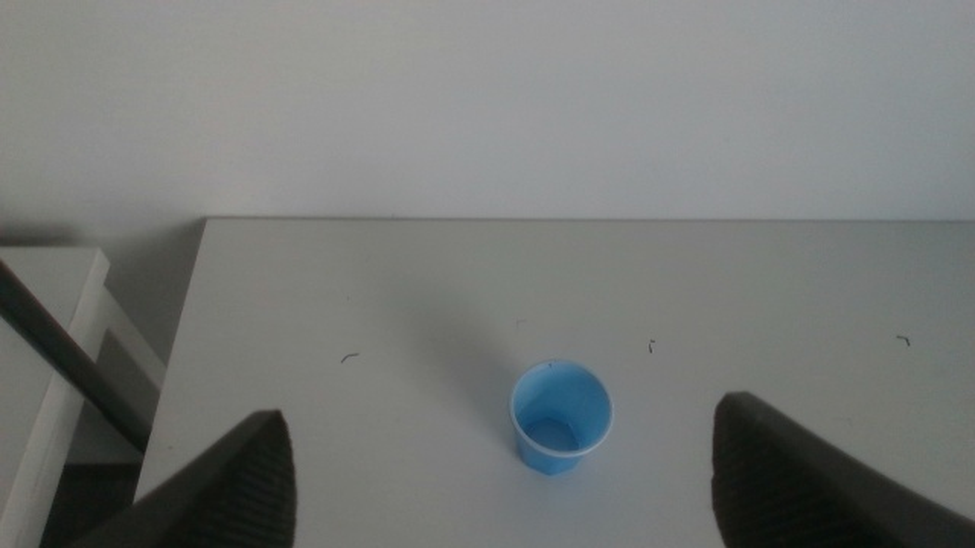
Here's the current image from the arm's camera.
<question>If the robot collected items in top-down order as shown in the photo, which of the cup or the dark bar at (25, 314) would be collected earlier?
a. the dark bar b. the cup</question>
<answer>a</answer>
<question>Using top-left origin pixel coordinates, which of the cup or the dark bar has the minimum vertical coordinate?
a. the dark bar b. the cup</question>
<answer>a</answer>
<question>If the dark bar were mistakenly moved to exactly where the cup is, would it shift to the left or right?
a. left b. right</question>
<answer>b</answer>
<question>If only the right half of the picture were kept, would the dark bar be cropped out?
a. no b. yes</question>
<answer>b</answer>
<question>If someone said the camera shows the cup on the gripper's left, would you agree or disagree?
a. disagree b. agree</question>
<answer>a</answer>
